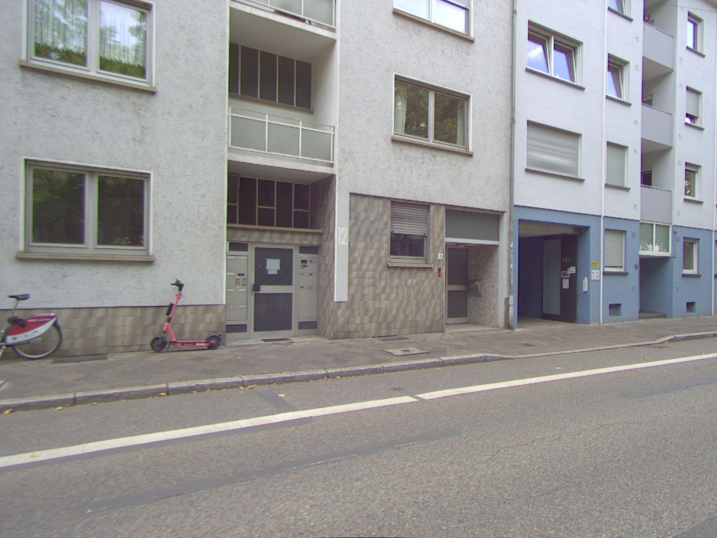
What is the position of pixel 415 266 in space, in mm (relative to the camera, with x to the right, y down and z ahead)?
(1402, -72, 10749)

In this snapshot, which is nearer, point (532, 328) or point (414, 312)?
point (414, 312)

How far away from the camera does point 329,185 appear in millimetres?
9709

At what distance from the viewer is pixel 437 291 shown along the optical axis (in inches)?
435

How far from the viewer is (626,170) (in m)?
14.9

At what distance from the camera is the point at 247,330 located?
955 cm

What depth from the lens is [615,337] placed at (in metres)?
11.2

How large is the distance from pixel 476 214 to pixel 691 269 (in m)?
11.2

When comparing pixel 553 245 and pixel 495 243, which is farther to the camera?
pixel 553 245

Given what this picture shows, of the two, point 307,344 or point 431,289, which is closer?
point 307,344

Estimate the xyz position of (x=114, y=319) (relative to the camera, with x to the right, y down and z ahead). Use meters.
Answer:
(-4.18, 0.84, 7.67)

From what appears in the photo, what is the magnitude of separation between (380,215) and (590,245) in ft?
25.9

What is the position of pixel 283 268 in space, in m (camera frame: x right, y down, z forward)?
(-1.67, 0.00, 9.94)

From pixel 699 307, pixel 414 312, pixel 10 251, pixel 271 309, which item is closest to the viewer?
pixel 10 251

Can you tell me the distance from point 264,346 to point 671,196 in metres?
16.2

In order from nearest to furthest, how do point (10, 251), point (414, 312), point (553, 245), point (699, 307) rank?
1. point (10, 251)
2. point (414, 312)
3. point (553, 245)
4. point (699, 307)

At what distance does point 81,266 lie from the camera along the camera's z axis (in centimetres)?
743

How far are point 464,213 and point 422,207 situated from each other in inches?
55.8

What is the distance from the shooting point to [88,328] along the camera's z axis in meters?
7.48

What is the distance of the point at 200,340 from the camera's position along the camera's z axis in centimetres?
800

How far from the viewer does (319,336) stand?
9.45 metres

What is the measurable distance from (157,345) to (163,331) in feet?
0.86

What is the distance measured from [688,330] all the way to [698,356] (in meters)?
4.57
